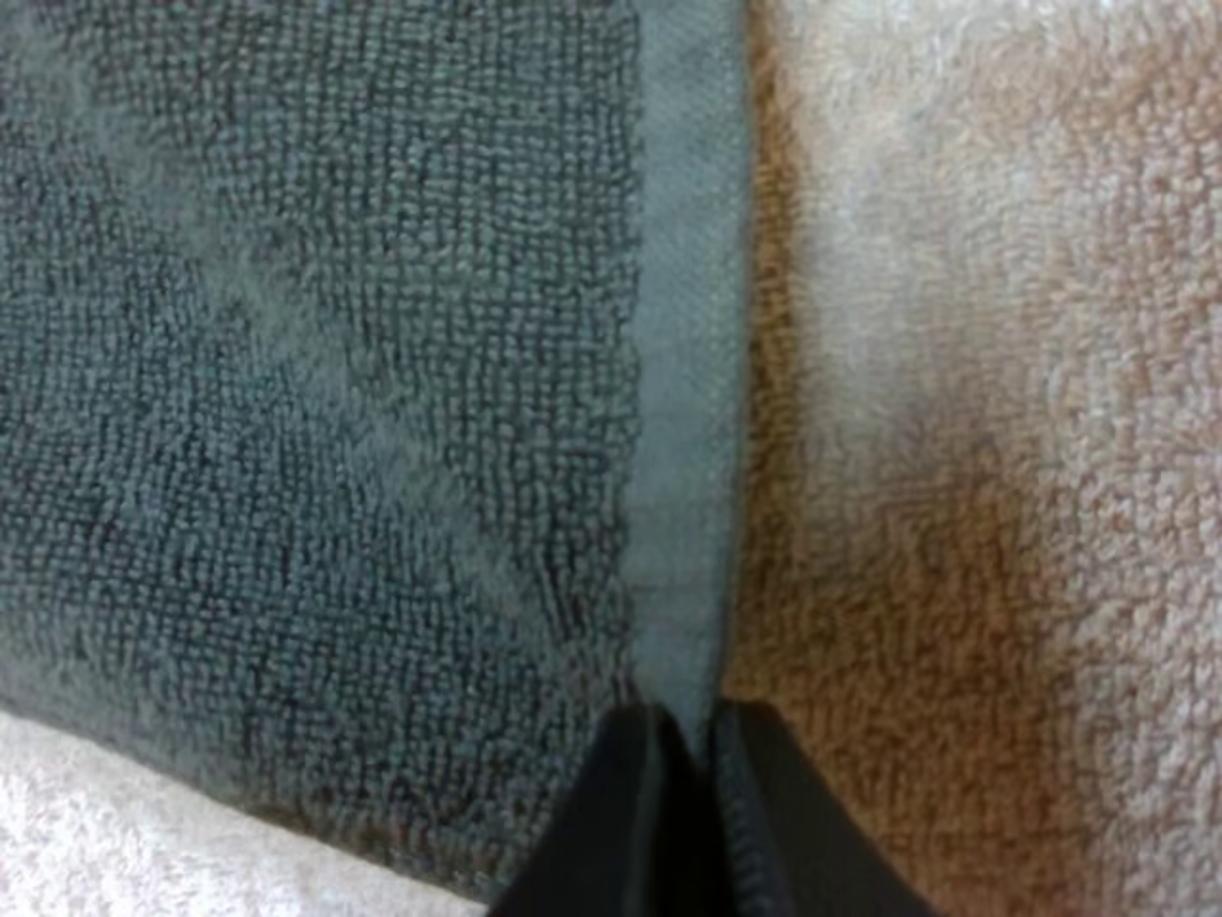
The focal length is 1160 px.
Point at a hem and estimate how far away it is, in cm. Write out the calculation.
Pixel: (686, 383)
Edges: (640, 375), (743, 377)
Size in the image = √((743 − 640)² + (377 − 375)²) = 103 px
Real size ≈ 1.2 cm
Depth = focal length × real size ÷ size in the image = 1160 × 1.2 ÷ 103 = 13.5 cm
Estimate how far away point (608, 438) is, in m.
0.138
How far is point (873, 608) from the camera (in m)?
0.154
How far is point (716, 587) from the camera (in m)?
0.134
